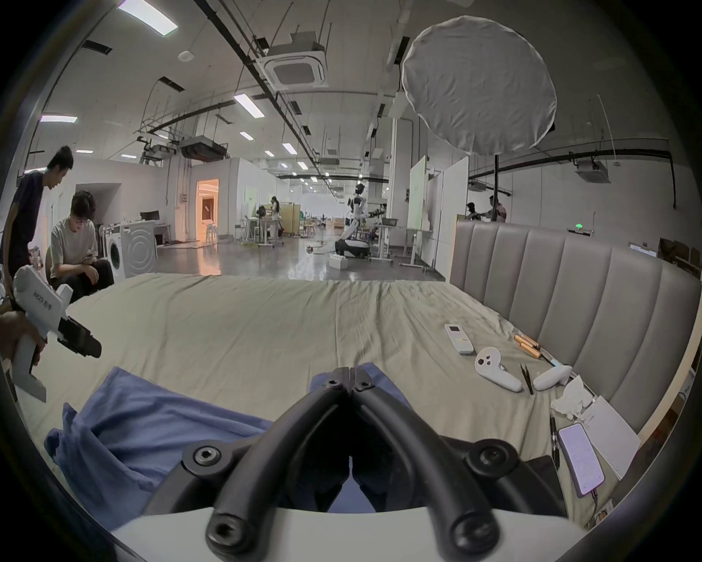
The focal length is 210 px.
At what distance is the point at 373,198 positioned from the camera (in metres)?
6.704

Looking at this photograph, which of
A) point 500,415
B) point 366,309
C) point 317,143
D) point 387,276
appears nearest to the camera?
point 500,415

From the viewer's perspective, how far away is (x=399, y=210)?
217.09 inches

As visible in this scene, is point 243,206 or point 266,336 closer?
point 266,336

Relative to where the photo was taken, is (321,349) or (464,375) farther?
(321,349)

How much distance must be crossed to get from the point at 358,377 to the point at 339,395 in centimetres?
1.5

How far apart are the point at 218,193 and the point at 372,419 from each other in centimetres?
785.8

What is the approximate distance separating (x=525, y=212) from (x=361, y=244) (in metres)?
6.541

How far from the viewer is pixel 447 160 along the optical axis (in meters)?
5.758

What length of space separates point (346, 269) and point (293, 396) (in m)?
3.041

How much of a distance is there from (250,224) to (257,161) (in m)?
2.770

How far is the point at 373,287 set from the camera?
942 millimetres

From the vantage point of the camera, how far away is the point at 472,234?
32.63 inches

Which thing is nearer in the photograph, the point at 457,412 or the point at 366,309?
the point at 457,412

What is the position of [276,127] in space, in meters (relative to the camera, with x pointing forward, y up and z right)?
(5.588, 5.289, -2.581)

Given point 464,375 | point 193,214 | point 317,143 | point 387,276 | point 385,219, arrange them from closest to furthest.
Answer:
point 464,375, point 387,276, point 385,219, point 193,214, point 317,143

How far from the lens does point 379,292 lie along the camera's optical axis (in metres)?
0.866

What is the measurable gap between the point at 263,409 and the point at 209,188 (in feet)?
26.578

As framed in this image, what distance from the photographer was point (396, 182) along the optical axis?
538.8 centimetres

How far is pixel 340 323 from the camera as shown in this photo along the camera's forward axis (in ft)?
1.981

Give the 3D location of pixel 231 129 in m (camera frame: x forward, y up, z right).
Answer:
(5.261, 5.374, -4.222)

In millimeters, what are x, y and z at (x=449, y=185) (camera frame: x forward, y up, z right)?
(2768, 1479, 1517)

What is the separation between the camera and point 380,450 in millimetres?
64
